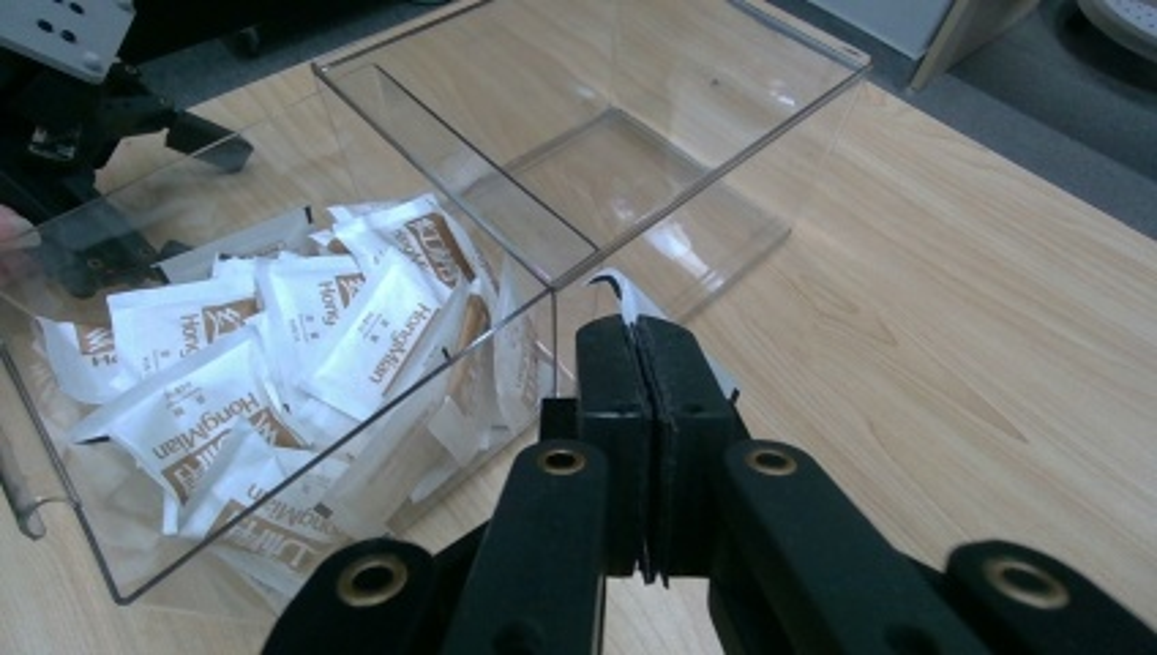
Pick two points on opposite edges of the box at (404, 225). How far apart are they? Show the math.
Physical span ≈ 17.4 cm
Endpoints: (317, 76), (525, 432)
Apparent span = √((525 - 317)² + (432 - 76)²) = 412 px
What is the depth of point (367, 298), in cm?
23.5
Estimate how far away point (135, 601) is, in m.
0.145
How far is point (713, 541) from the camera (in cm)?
7.8
